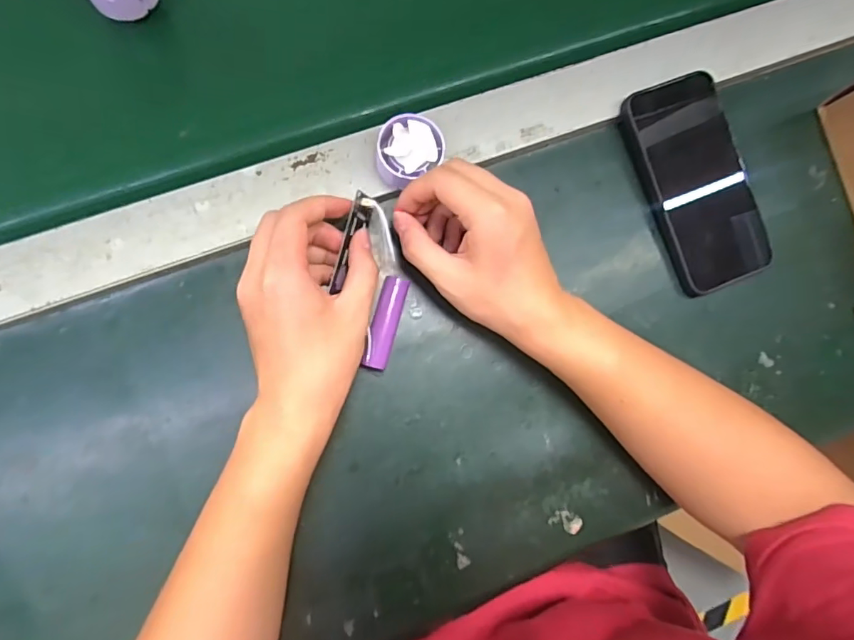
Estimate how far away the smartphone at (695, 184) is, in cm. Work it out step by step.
Edges: (659, 84), (729, 282)
Real span across the line of sight ≈ 16.3 cm
Apparent span = √((729 − 659)² + (282 − 84)²) = 210 px
Focal length ≈ 510 px
Depth = focal length × real span / apparent span = 510 × 16.3 / 210 = 39.6 cm
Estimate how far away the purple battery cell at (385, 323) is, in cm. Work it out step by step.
Edges: (398, 276), (371, 369)
Real span across the line of sight ≈ 6.9 cm
Apparent span = √((398 − 371)² + (369 − 276)²) = 97 px
Depth = focal length × real span / apparent span = 510 × 6.9 / 97 = 36.3 cm
